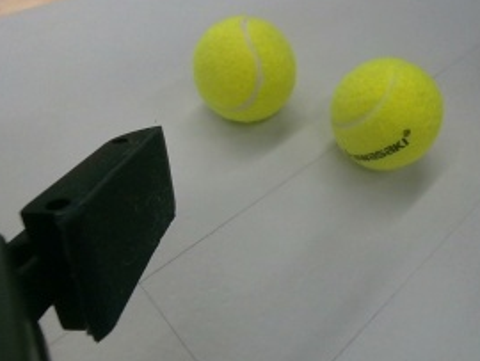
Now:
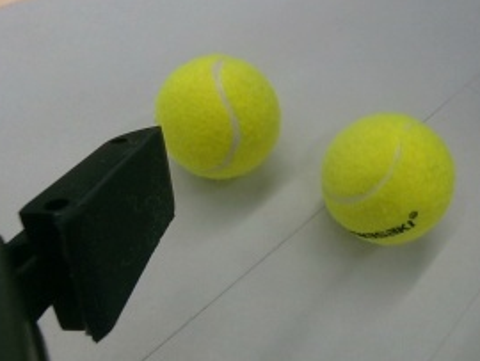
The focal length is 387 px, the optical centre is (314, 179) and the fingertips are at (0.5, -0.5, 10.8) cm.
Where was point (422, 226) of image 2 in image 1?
[415, 146]
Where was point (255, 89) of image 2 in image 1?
[275, 40]
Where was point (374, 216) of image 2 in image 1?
[373, 134]
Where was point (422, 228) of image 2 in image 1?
[415, 149]
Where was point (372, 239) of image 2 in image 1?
[373, 161]
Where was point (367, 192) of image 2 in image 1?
[367, 114]
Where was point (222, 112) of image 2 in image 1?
[248, 55]
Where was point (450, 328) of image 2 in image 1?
[442, 239]
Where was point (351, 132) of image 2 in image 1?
[354, 71]
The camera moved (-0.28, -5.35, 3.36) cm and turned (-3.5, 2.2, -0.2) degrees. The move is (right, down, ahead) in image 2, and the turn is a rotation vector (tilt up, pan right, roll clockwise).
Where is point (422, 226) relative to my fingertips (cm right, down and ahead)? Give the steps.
In image 1: (415, 146)
Lens distortion: small
With the camera's turn undone = (415, 146) rotated by (3.5, -2.2, 0.2) degrees = (400, 123)
Shift in y = 123 - 226 = -103 px
Pixels from centre = 123 - 179 = -56 px
Depth = (focal length * move down - pixels from centre * move ahead) / shift = (387 * (-5.35) - (-56) * 3.36) / (-103) = (-2070.45 - (-188.16)) / (-103) = -1882.29 / (-103) = 18.3 cm
Right of the camera = (x - centre x) * depth / focal length = (422 - 314) * 18.3 / 387 = 5.1 cm
Down from the camera = (y - centre y) * depth / focal length = (226 - 179) * 18.3 / 387 = 2.2 cm
From the fingertips = (right, down, depth) - fingertips = (5.1, 2.2, 18.3) - (0.5, -0.5, 10.8) = (4.6, 2.7, 7.5) cm
Is that point where the fingertips would close? no
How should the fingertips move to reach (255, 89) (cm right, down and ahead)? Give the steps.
In image 1: (275, 40)
Lens distortion: small
With the camera's turn undone = (275, 40) rotated by (3.5, -2.2, 0.2) degrees = (259, 12)
Shift in y = 12 - 89 = -77 px
Pixels from centre = 12 - 179 = -167 px
Depth = (focal length * move down - pixels from centre * move ahead) / shift = (387 * (-5.35) - (-167) * 3.36) / (-77) = (-2070.45 - (-561.12)) / (-77) = -1509.33 / (-77) = 19.6 cm
Right of the camera = (x - centre x) * depth / focal length = (255 - 314) * 19.6 / 387 = -3.0 cm
Down from the camera = (y - centre y) * depth / focal length = (89 - 179) * 19.6 / 387 = -4.6 cm
From the fingertips = (right, down, depth) - fingertips = (-3.0, -4.6, 19.6) - (0.5, -0.5, 10.8) = (-3.5, -4.1, 8.8) cm
Is that point where the fingertips would close? no
